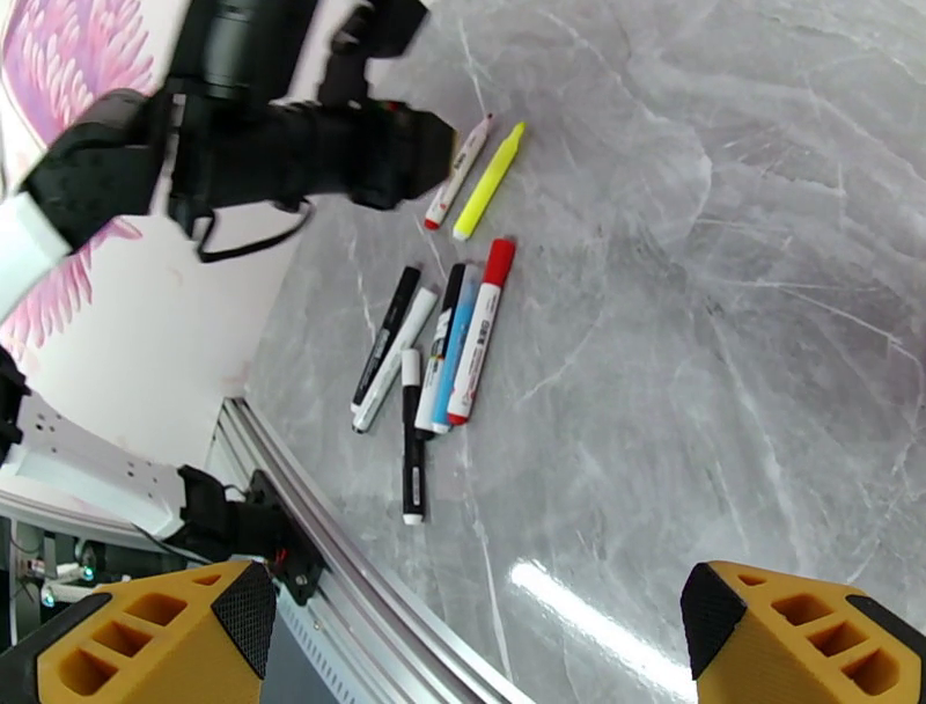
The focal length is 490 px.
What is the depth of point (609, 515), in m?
0.272
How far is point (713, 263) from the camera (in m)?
0.267
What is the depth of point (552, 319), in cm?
33.9
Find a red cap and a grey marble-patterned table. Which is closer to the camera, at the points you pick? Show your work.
Red cap: at (498, 263), depth: about 37.1 cm
Grey marble-patterned table: at (719, 347), depth: about 25.4 cm
Compare the depths: 25.4 < 37.1
Answer: grey marble-patterned table
